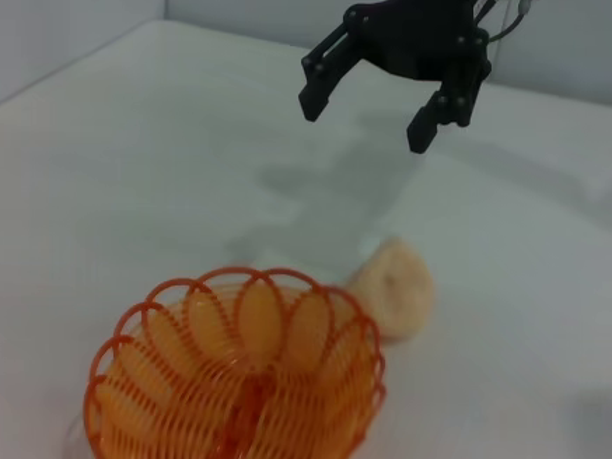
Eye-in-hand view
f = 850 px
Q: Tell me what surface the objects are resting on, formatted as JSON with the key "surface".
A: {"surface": "smooth, pale whitish tabletop"}
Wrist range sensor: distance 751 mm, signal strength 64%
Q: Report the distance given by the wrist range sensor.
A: 751 mm
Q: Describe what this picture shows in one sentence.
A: A black robotic gripper hovers over a pale surface holding an orange woven basket with a red looped rim and a round, beige, bread-like item beside it.
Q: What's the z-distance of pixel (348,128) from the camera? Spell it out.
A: Thirty-one inches.
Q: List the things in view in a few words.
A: Basket, round beige item, black gripper
